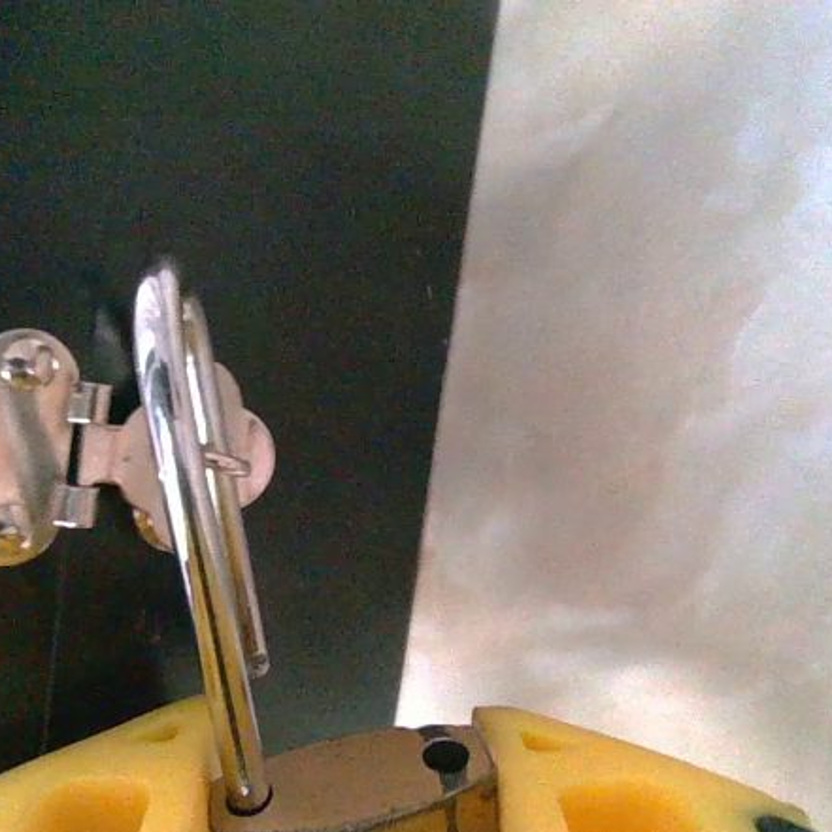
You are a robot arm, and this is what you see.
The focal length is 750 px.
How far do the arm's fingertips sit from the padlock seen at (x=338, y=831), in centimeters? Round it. Distance is 2 centimeters.
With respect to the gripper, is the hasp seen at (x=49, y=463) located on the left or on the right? Left, judging by the image.
